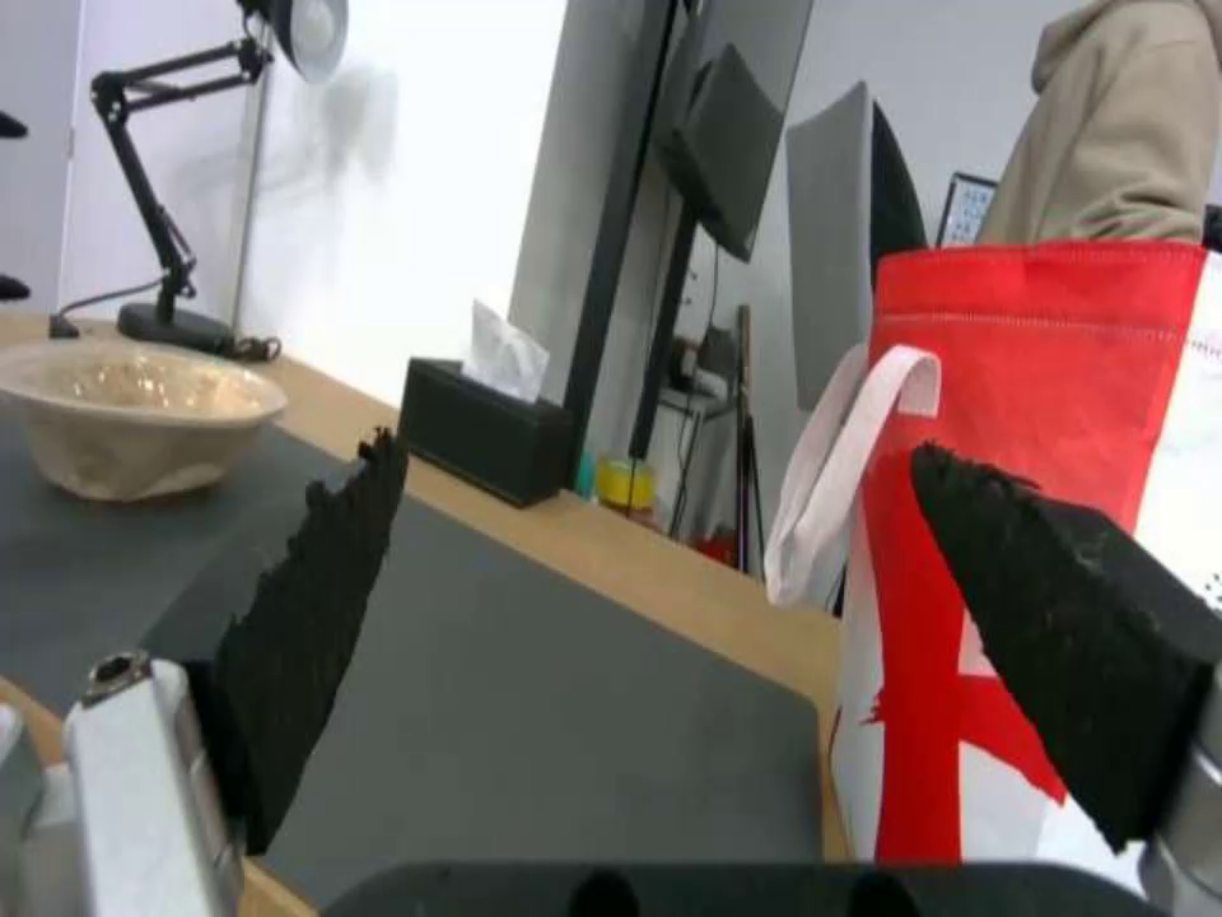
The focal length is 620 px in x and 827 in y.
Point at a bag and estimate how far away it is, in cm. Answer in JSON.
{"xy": [1071, 358], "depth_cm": 23.4}
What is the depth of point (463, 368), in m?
0.864
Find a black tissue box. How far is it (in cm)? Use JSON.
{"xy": [503, 443], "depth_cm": 78.5}
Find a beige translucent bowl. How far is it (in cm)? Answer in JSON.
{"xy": [129, 422], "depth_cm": 47.0}
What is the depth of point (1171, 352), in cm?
21.6
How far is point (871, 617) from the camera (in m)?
0.318
